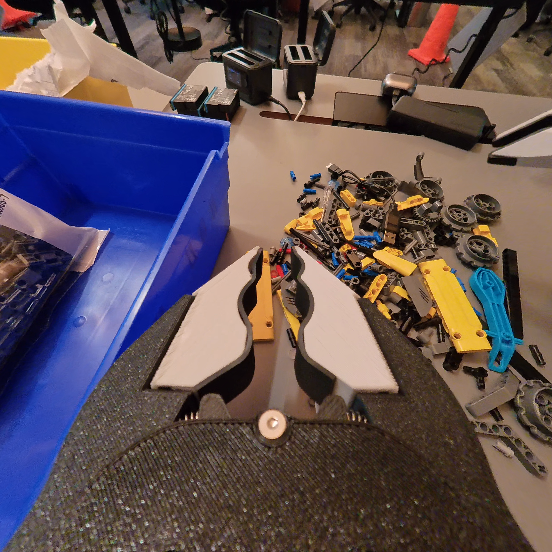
Query: Say which is nearer to the lens: the spot at (x=22, y=104) or the spot at (x=129, y=320).
Result: the spot at (x=129, y=320)
Query: Say which is nearer to the lens: the spot at (x=345, y=223) or the spot at (x=224, y=205).
Result: the spot at (x=224, y=205)
Query: Say which is nearer to the lens: the spot at (x=131, y=125) or the spot at (x=93, y=12).
Result: the spot at (x=131, y=125)
Query: How far apart are the spot at (x=129, y=320) and the spot at (x=224, y=205) in real space, point to point?
Result: 14.3 cm
Query: Find the distance between the spot at (x=93, y=12) and the spot at (x=459, y=288).
Result: 252.2 cm
Query: Checking: how far is the spot at (x=459, y=288) from my camera right now?
Result: 21.0 cm
